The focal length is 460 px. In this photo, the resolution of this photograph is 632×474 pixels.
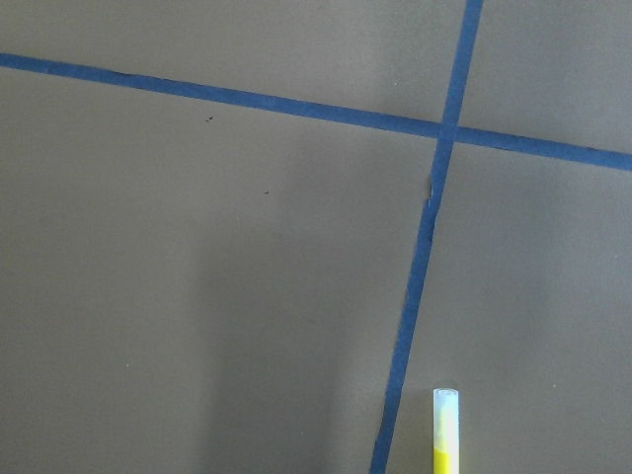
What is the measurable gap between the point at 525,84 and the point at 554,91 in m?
0.018

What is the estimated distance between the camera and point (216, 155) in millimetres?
318

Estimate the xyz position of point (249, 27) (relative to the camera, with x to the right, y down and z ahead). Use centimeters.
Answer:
(-4.7, -14.4, 31.5)

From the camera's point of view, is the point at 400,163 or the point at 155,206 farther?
the point at 155,206

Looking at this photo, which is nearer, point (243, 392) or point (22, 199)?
point (243, 392)

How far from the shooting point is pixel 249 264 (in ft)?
1.033

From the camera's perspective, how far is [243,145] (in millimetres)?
315

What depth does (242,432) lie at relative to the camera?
31.5cm

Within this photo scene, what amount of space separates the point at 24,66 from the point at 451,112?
0.310m

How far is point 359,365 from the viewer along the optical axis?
0.306 metres

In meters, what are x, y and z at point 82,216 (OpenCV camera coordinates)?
(-0.170, -0.014, 0.330)

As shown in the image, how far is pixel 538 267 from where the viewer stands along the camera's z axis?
29.2 centimetres

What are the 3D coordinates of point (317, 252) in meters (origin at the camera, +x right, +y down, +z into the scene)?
(0.000, 0.011, 0.309)

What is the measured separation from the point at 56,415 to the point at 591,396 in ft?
1.205

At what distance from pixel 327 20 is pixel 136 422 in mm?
310

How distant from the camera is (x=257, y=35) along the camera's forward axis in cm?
31.4

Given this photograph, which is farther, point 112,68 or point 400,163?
point 112,68

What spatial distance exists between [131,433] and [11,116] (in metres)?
0.249

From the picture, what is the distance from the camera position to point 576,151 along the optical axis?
0.288 meters

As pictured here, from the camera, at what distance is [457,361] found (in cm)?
29.8

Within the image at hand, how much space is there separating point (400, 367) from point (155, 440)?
18.0 cm
